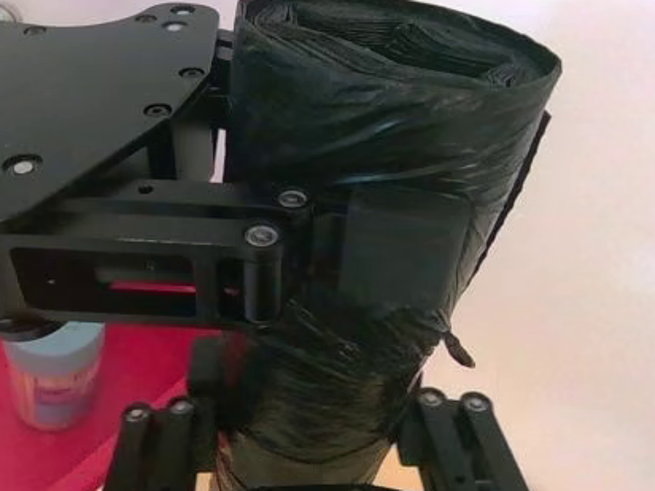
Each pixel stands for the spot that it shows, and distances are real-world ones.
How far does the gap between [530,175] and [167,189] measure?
0.191 m

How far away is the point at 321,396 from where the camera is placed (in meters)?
0.131

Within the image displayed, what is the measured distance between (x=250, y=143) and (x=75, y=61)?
4.3 centimetres

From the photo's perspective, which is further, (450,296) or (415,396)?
(415,396)

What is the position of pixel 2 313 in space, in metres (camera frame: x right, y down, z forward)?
(-0.051, 0.011, 0.095)

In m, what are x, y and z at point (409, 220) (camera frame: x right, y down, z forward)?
(0.013, -0.004, 0.100)

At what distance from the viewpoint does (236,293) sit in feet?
0.356

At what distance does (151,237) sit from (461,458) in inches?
3.49

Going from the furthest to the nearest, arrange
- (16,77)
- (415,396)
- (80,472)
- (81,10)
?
(81,10) > (80,472) > (415,396) > (16,77)

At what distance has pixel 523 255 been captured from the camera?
0.892 feet

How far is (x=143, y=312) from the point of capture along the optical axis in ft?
0.314

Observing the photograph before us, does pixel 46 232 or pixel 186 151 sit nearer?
pixel 46 232

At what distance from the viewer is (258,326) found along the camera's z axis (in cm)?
11.0

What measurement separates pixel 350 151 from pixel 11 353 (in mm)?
252

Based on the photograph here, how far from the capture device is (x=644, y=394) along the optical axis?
27.0cm

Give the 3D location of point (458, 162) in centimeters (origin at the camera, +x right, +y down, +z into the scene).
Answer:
(2.0, -1.3, 9.8)

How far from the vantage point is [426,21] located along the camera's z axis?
0.124m

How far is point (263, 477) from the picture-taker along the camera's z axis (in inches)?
5.93

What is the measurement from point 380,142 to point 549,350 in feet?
0.721

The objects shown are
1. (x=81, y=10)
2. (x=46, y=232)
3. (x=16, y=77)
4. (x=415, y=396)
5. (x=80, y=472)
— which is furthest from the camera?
(x=81, y=10)

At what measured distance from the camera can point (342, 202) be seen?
0.104m

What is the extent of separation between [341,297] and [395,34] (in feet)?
0.179

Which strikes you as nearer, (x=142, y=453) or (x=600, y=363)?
(x=142, y=453)
